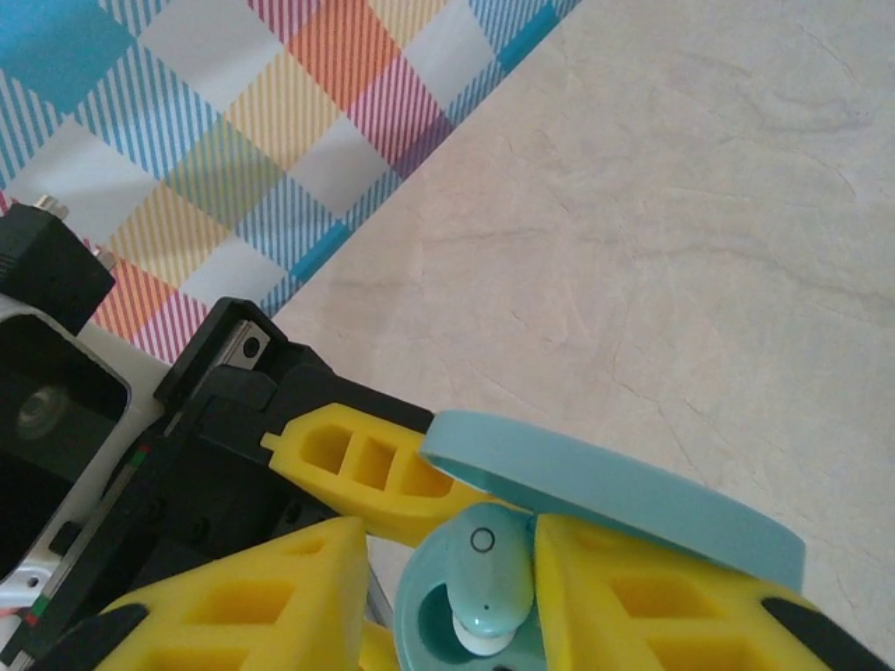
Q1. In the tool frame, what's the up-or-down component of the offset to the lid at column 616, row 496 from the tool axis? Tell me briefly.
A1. A correction of 0.9 inches up.

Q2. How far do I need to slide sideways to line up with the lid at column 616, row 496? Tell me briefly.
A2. Best guess: 0.8 inches right.

